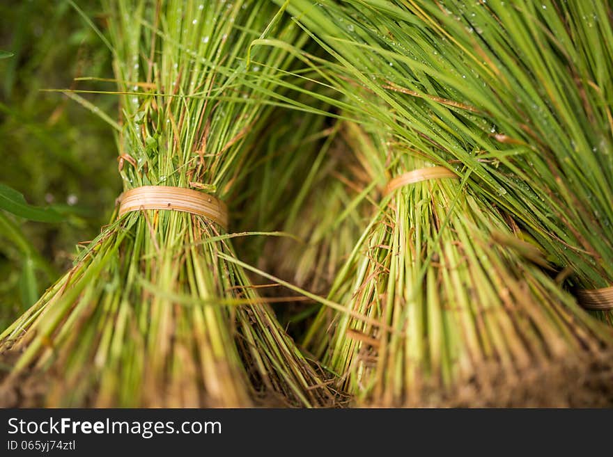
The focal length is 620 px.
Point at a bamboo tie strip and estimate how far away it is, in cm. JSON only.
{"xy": [175, 202], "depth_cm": 34.9}
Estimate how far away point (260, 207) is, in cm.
44.5
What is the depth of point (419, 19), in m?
0.340
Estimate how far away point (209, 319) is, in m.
0.308
